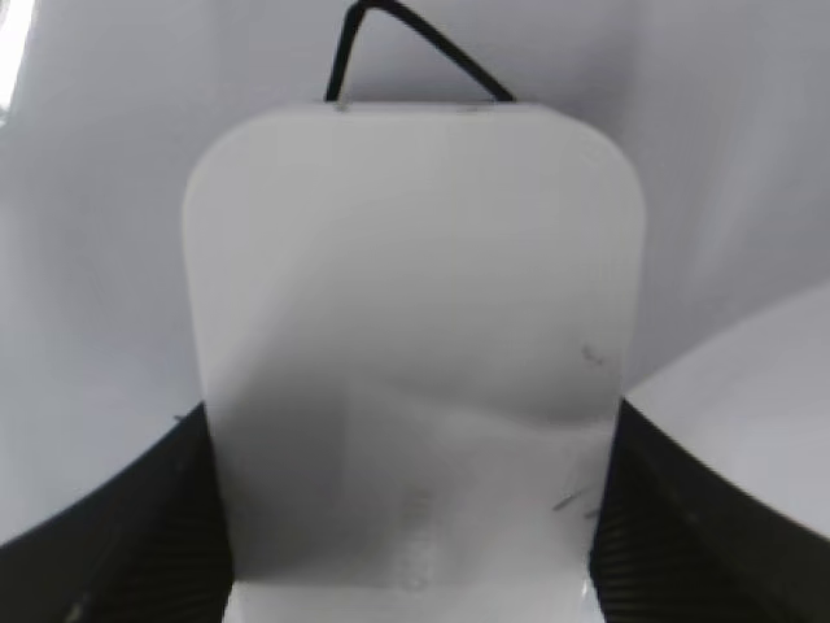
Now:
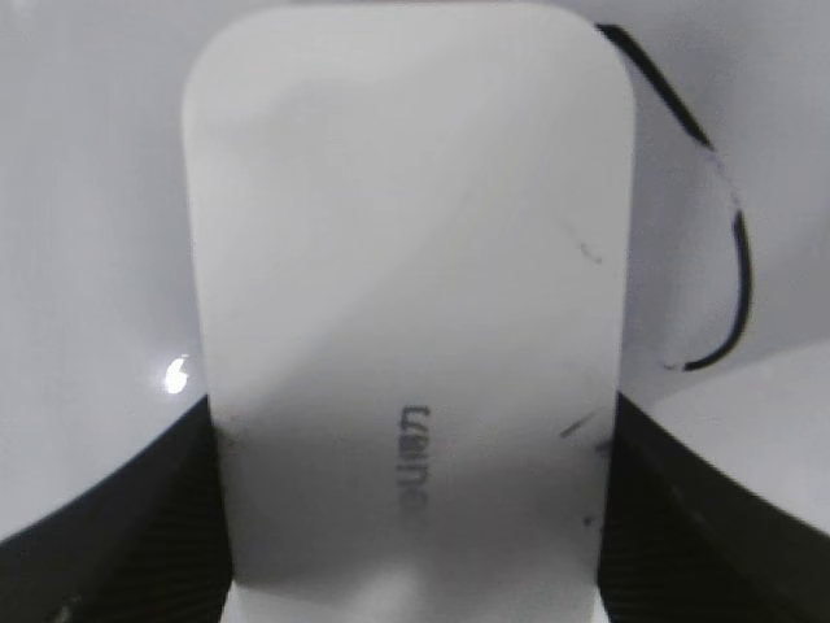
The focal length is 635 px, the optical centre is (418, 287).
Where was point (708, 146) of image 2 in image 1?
[507, 94]
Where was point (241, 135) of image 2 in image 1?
out of view
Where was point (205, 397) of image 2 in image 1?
on the gripper
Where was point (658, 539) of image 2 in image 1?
on the gripper
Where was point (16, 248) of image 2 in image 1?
out of view
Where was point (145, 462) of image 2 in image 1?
on the gripper
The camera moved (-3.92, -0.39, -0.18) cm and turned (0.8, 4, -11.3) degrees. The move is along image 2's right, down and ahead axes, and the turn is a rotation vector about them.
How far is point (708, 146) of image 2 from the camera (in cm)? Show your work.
Same point in image 1: (507, 94)
Lens distortion: small
With the camera's turn undone = (507, 94) rotated by (-0.8, -4, 11.3) degrees = (497, 122)
Disparity in x = 497 − 708 = -211 px
Pixels from centre = 497 − 418 = 79 px
Depth = (focal length × move right − pixels from centre × move ahead) / disparity = (635 × (-3.92) − 79 × (-0.18)) / (-211) = (-2489.2 − (-14.22)) / (-211) = -2474.98 / (-211) = 11.7 cm
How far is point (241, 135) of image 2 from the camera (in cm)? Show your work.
Same point in image 1: out of view, so can't triangulate
Depth ≈ 8.7 cm
